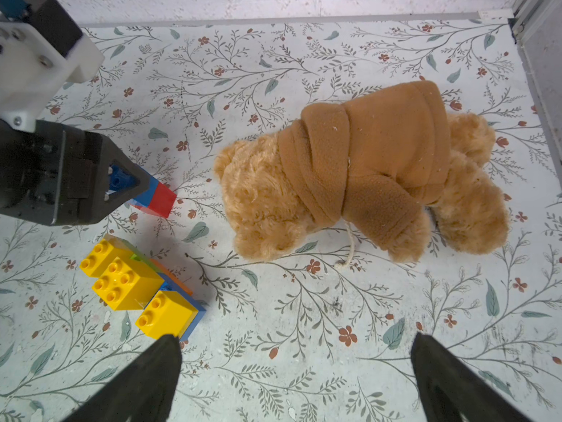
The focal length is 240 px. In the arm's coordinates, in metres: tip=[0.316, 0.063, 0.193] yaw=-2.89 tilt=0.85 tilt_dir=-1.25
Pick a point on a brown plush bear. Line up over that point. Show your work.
Brown plush bear: at (366, 168)
Where the gripper would land: (310, 330)
Gap right in the picture ~ 0.051 m
Gap up in the picture ~ 0.121 m
Picture right, in the arm's axes = (cos(yaw), sin(yaw)) = (cos(-2.89), sin(-2.89)) = (-0.969, -0.249)
Picture up, in the arm's axes = (-sin(yaw), cos(yaw)) = (0.249, -0.969)
Move = gap right * picture right + gap up * picture up = 0.051 * (-0.969, -0.249) + 0.121 * (0.249, -0.969) = (-0.019, -0.130) m
New position = tip + move = (0.316, 0.063) + (-0.019, -0.130) = (0.297, -0.067) m
Distance to move = sqrt((-0.019)**2 + (-0.130)**2) = 0.131 m
Already lined up (within 0.02 m)? 0.131 >= 0.02, so no
